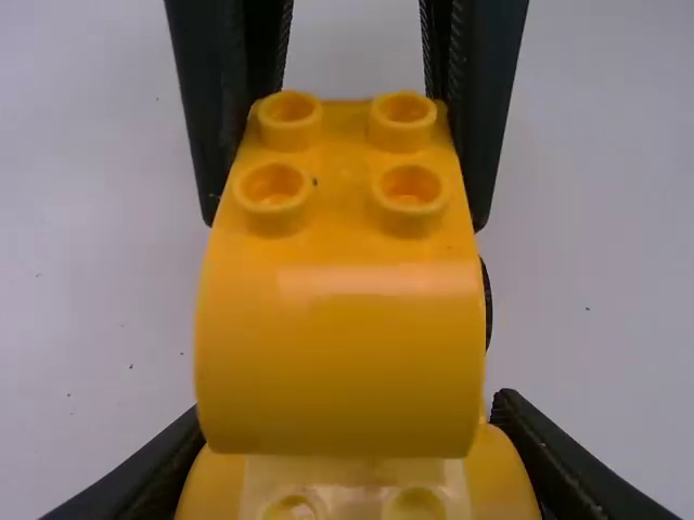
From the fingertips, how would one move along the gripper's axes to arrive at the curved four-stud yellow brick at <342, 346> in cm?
0.2 cm left, 4.5 cm up, 3.3 cm back.
